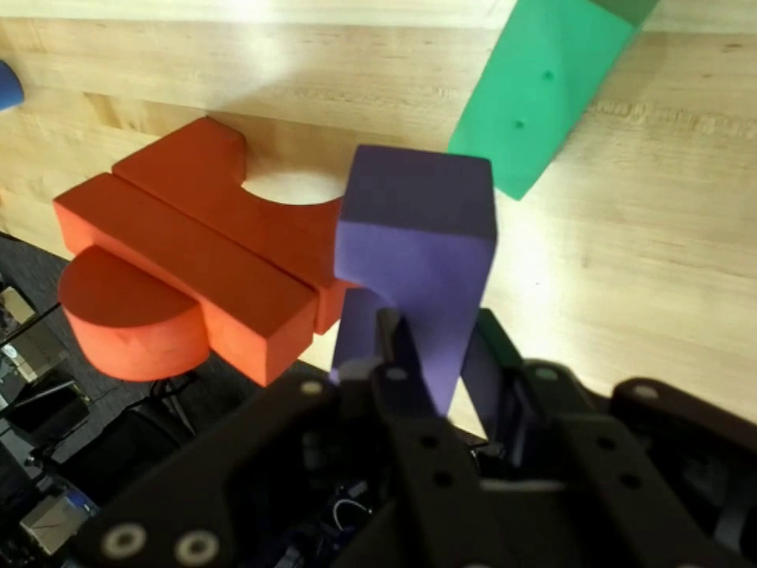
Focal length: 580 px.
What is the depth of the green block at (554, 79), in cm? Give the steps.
Physical size ≈ 3.7 cm
Endpoints: (496, 41), (589, 103)
Size in the image = √((589 - 496)² + (103 - 41)²) = 112 px
Depth = focal length × physical size / size in the image = 580 × 3.7 / 112 = 19.2 cm
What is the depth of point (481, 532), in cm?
7.4
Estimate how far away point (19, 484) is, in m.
4.381
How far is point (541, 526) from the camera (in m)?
0.086
